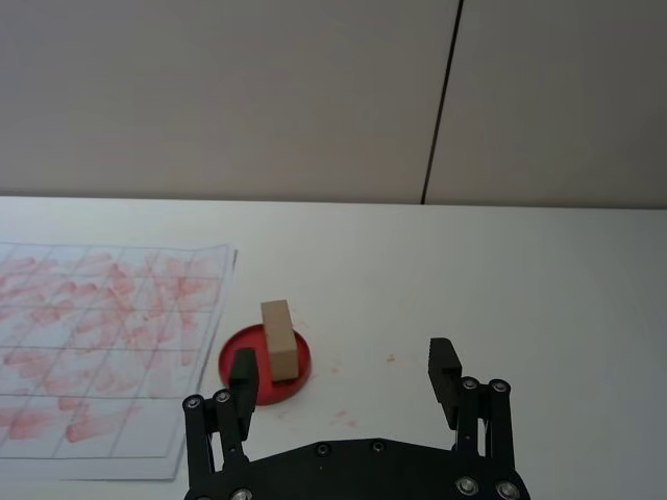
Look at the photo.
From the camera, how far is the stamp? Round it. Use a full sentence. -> The estimated depth of the stamp from the camera is 10 inches.
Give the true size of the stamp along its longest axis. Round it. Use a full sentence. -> Physically, the stamp is about 2 inches in length.
